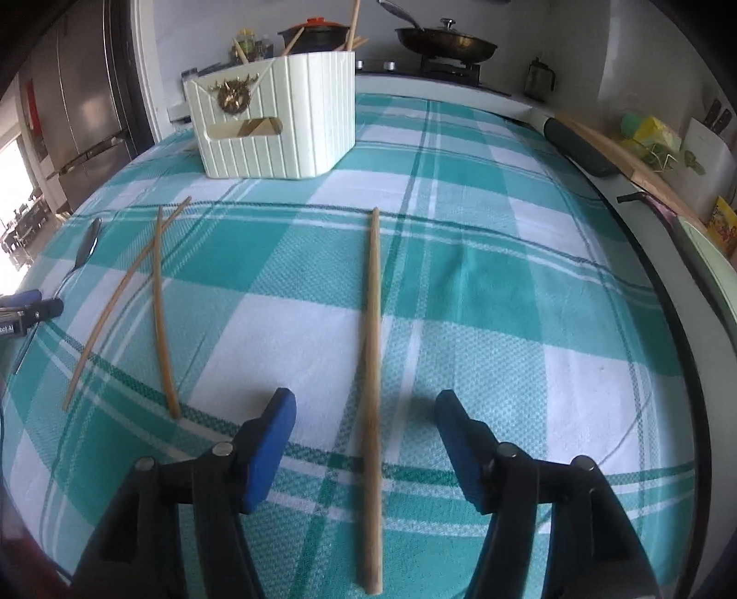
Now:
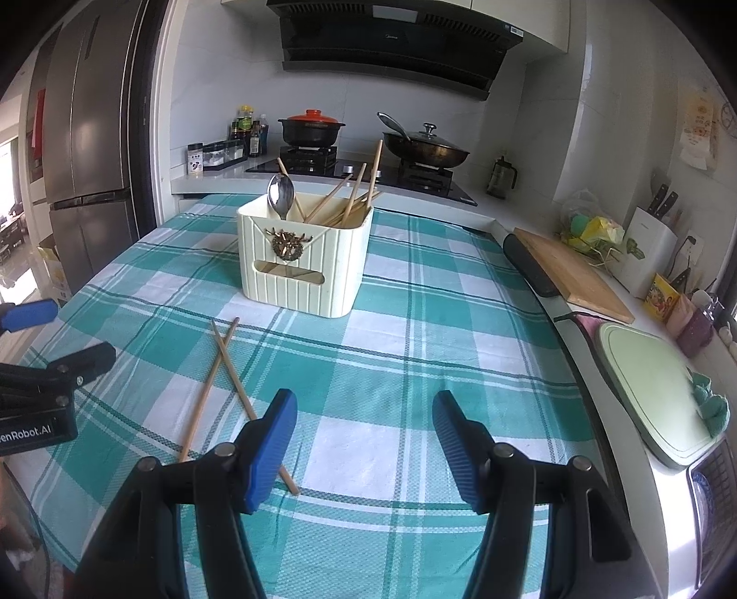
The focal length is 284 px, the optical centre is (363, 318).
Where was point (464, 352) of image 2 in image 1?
[494, 217]
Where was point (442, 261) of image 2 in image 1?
[468, 134]
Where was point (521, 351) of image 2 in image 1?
[578, 231]
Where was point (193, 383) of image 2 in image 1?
[120, 274]
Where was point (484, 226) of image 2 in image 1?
[521, 115]
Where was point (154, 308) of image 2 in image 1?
[115, 213]
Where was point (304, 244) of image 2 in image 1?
[251, 87]
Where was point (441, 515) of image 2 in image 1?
[429, 497]
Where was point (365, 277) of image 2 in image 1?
[361, 142]
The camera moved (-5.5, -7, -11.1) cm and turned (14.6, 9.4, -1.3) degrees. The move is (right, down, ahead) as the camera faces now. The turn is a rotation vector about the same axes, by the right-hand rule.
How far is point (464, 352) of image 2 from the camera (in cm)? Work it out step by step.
Match in image 1: (494, 217)
Lens distortion: too large to triangulate
Estimated depth ≈ 35.2 cm
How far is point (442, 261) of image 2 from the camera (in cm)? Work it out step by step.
Match in image 1: (468, 134)
Lens distortion: too large to triangulate
Estimated depth ≈ 55.4 cm
